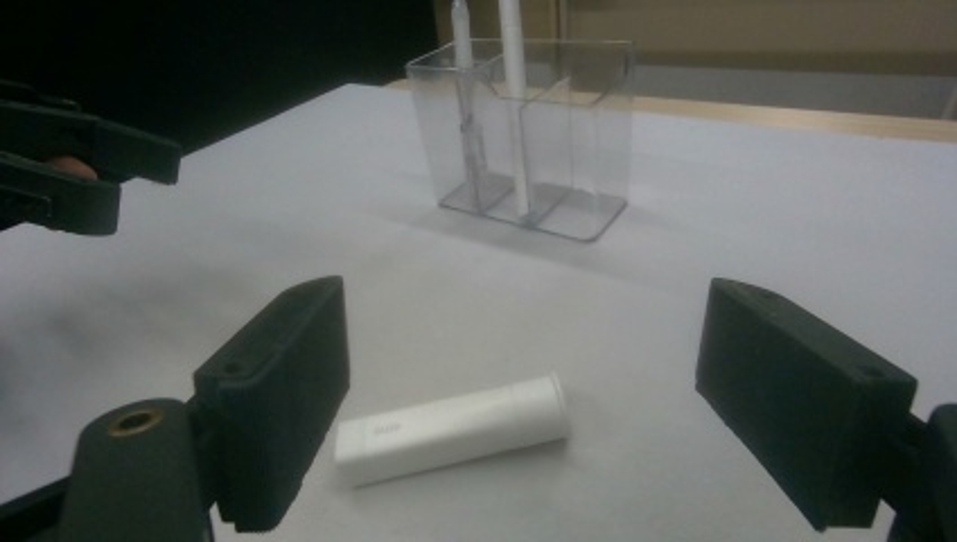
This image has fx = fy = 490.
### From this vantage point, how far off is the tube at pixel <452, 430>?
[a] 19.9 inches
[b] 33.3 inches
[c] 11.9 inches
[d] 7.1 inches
[d]

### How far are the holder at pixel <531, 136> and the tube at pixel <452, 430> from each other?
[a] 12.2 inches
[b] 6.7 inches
[b]

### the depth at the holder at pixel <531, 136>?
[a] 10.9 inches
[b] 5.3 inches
[a]

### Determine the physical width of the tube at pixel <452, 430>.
1.0 inches.

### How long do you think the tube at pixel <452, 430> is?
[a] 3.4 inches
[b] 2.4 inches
[a]

